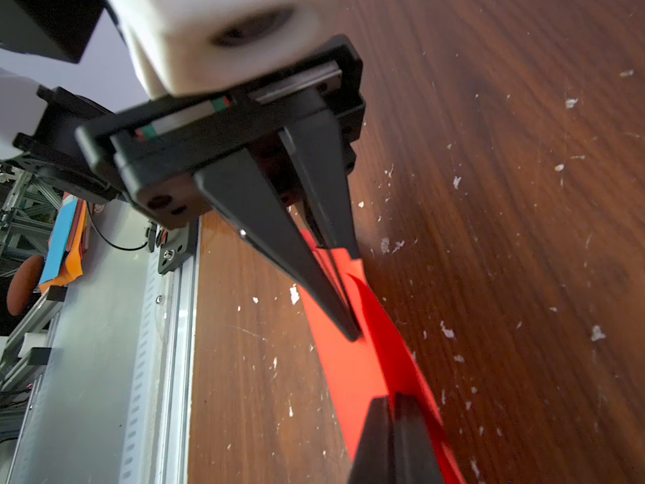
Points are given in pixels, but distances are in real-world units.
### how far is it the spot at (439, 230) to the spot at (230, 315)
~203 millimeters

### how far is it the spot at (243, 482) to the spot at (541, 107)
~284 millimeters

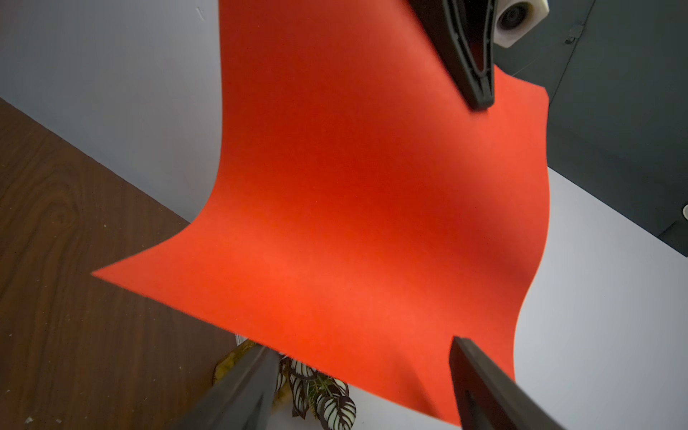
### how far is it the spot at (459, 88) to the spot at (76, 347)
~537 millimeters

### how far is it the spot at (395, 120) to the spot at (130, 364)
~532 millimeters

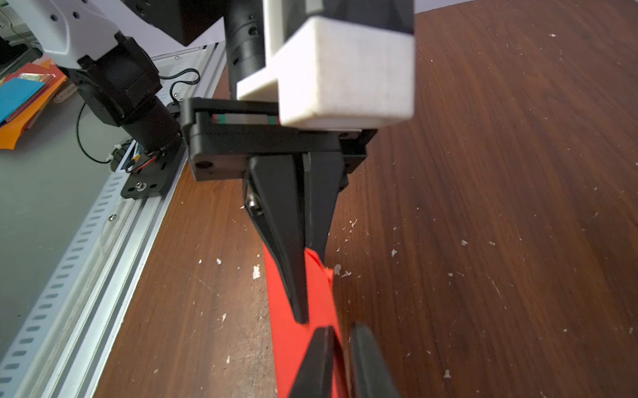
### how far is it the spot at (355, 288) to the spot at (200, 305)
~163 millimeters

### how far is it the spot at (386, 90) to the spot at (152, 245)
~373 millimeters

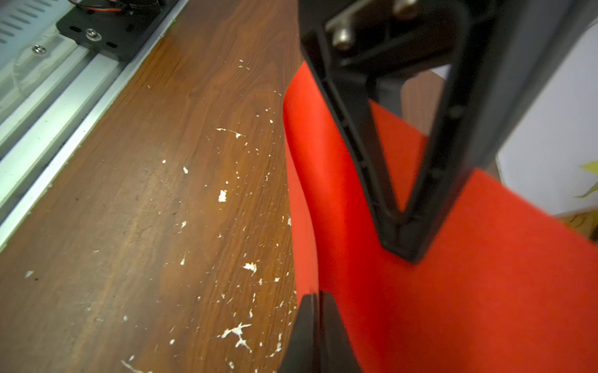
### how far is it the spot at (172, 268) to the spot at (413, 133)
~245 millimeters

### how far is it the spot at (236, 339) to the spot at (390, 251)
~209 millimeters

